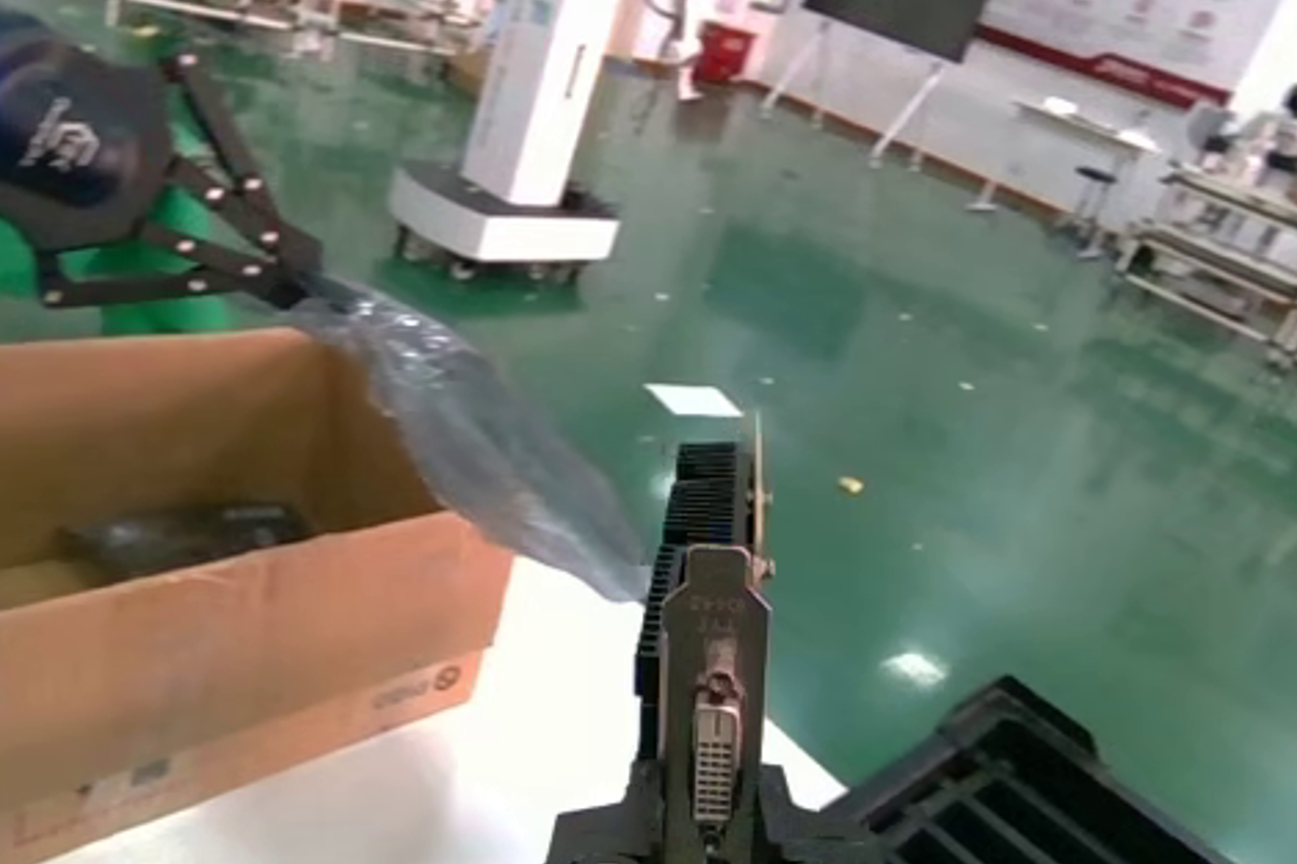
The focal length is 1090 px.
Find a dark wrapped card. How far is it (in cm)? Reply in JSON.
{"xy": [177, 534], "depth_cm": 74.4}
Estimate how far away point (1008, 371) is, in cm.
425.0
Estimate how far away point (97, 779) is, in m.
0.531
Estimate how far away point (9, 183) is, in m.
0.385
